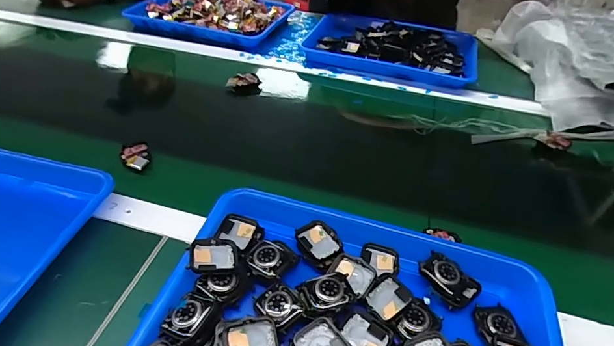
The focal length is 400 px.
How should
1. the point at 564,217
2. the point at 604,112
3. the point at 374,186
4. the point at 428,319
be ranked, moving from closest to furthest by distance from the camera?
the point at 428,319 → the point at 604,112 → the point at 374,186 → the point at 564,217

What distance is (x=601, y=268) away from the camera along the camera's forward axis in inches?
35.03

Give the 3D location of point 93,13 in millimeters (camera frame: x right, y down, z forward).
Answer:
(-548, -409, 1015)

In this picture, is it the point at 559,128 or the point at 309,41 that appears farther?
the point at 309,41

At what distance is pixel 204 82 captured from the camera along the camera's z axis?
1683 millimetres

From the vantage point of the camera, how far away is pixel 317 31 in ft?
2.827

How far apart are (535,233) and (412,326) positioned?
1.784 m

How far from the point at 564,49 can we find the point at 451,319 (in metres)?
0.555

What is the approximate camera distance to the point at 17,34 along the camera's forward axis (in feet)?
4.767

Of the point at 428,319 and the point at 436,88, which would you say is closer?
the point at 428,319

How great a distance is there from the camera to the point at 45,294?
368mm

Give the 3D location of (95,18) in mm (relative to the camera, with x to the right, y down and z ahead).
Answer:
(-555, -404, 1037)

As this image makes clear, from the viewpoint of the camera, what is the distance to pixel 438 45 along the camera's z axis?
2.604 feet

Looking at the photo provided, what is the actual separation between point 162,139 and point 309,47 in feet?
3.641

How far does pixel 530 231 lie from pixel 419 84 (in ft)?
4.776

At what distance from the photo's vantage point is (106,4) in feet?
3.307

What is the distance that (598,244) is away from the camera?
1.748m

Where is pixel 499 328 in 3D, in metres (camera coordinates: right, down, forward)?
(0.164, 0.134, 0.342)

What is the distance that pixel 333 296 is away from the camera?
338mm

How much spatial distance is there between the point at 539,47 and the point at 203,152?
142.2 centimetres

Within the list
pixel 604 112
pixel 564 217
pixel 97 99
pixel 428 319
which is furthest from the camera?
pixel 564 217

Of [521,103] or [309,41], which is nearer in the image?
[521,103]

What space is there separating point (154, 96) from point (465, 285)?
4.988 ft
